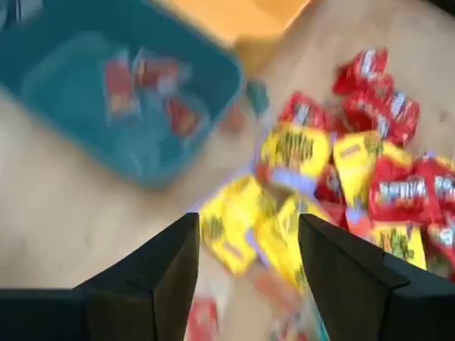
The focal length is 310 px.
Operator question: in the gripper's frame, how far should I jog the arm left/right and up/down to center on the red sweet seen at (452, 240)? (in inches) Right: 8.4 inches and down: 4.3 inches.
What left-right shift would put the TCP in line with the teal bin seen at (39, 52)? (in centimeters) Left: 19.6 centimeters.
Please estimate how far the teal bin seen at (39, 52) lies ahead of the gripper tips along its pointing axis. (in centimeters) ~22.7 centimeters.
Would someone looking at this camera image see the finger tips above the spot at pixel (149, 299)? Yes.
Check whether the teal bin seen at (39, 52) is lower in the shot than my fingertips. No.
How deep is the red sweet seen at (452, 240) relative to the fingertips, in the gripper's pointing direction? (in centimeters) ~16.4 centimeters.
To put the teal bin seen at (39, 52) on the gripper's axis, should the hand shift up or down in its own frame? Up.
